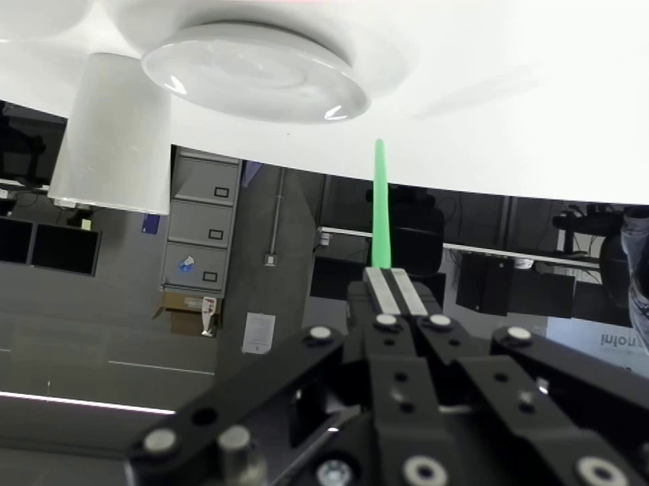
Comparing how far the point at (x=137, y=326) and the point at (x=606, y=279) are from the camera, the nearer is the point at (x=606, y=279).
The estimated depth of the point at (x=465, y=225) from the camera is 4.06 m.
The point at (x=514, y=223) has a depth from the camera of 4.01 m.
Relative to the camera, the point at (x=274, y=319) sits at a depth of 3.39 m.
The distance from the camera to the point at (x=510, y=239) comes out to 3.86 m.
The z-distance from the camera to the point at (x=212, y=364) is 3.84 m.
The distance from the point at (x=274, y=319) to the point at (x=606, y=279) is 2.25 m.
